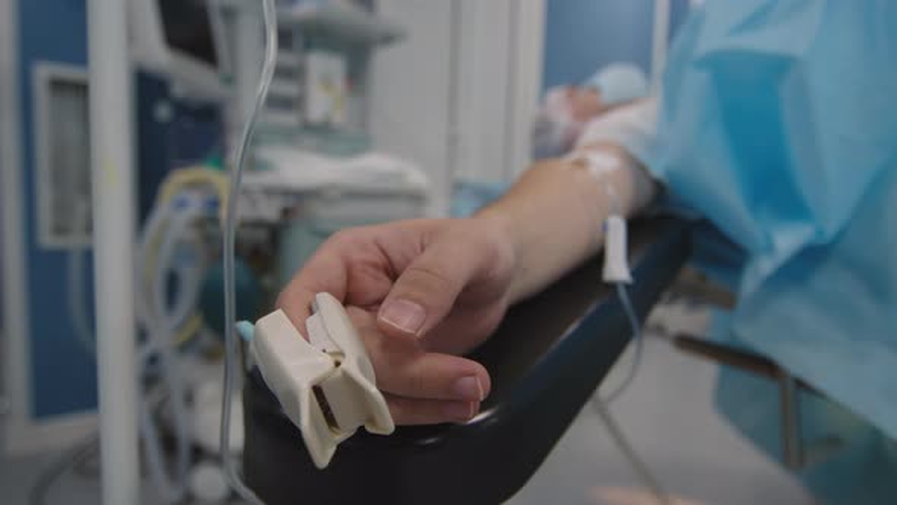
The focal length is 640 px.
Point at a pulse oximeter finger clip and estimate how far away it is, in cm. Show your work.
Position in the image: (321, 376)
Edges: (282, 311), (353, 434)
Size in the image = √((353 − 282)² + (434 − 311)²) = 142 px
Physical size ≈ 6.1 cm
Distance = focal length × physical size / size in the image = 640 × 6.1 / 142 = 27.5 cm
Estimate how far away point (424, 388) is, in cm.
31.1
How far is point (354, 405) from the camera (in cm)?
27.6
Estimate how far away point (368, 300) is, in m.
0.38
